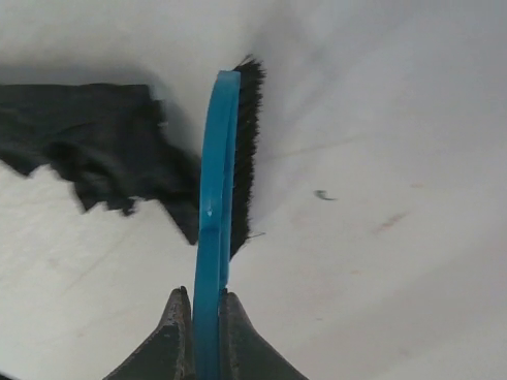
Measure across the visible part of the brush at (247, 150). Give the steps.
True size: about 9.8 cm
Endpoints: (246, 241), (249, 56)
Size in the image = sqrt((249 - 246)^2 + (241 - 56)^2) = 185 px
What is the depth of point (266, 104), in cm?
21.3
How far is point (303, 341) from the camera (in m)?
0.32
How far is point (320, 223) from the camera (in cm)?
25.7
